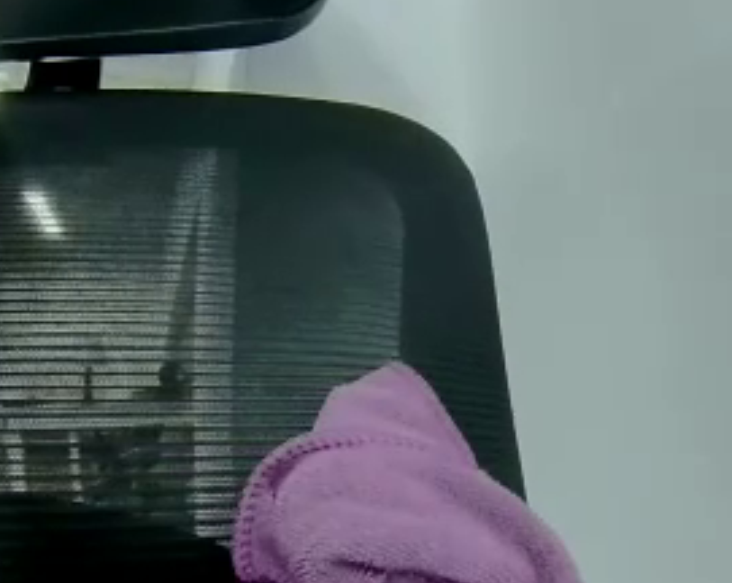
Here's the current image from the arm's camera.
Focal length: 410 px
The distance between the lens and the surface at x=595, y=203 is 24.0 cm.
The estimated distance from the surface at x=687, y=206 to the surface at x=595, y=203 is 5.8 cm.
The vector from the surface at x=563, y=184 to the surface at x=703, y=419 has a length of 16.6 cm.
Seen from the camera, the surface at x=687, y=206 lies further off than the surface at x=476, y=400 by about 2.9 cm.
